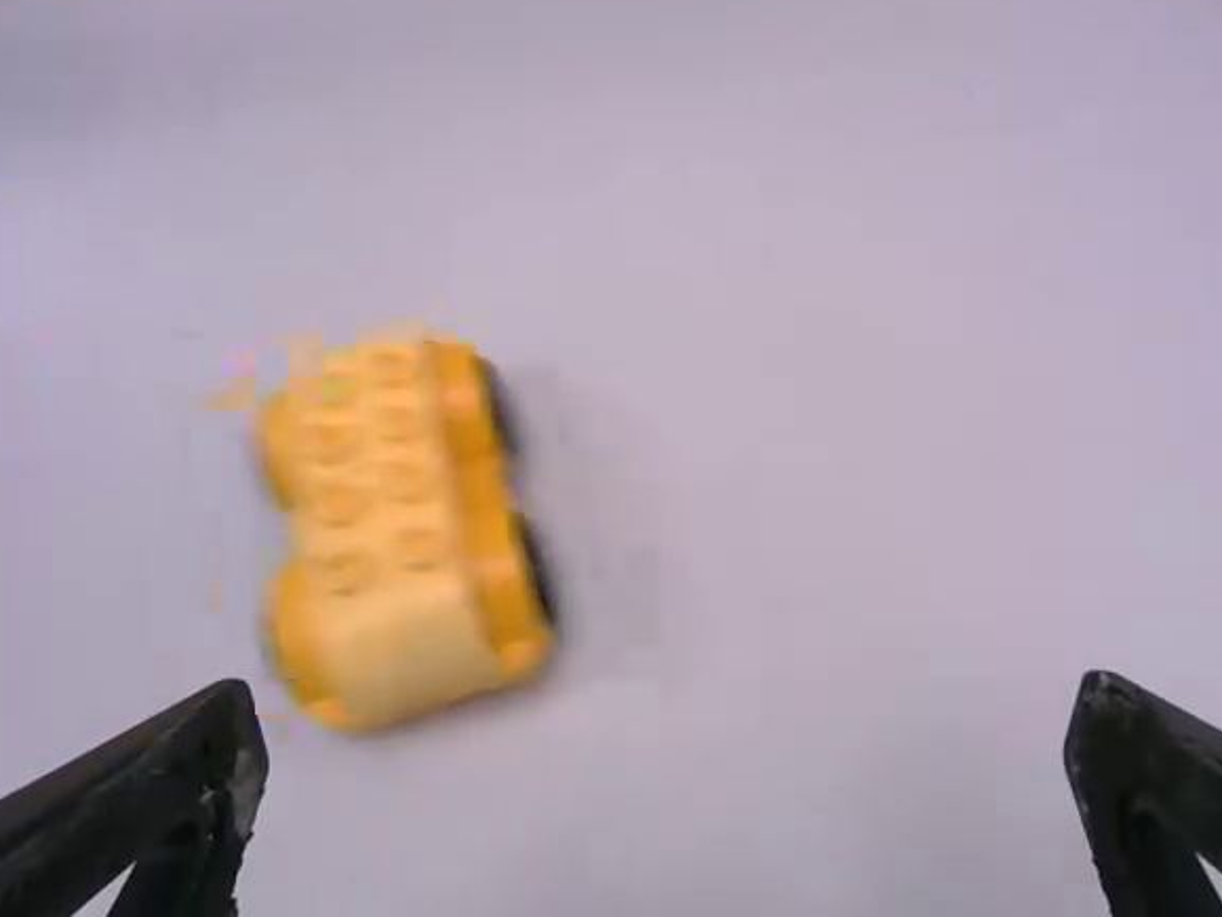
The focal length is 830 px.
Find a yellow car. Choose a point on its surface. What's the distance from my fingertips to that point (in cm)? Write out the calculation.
Where the fingertips would meet: at (668, 723), depth ≈ 9.5 cm
Yellow car: at (409, 606), depth ≈ 17.0 cm
Forward = object depth - fingertip depth = 17.0 - 9.5 = 7.5 cm
Right of the fingertips ≈ -5.3 cm
Down from the fingertips ≈ 0.3 cm
Straight-line distance = √(forward² + right² + down²) = √(7.5² + (-5.3)² + 0.3²) = 9.2 cm
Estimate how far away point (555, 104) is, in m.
0.301
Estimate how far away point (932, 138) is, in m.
0.286
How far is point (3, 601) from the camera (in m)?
0.211
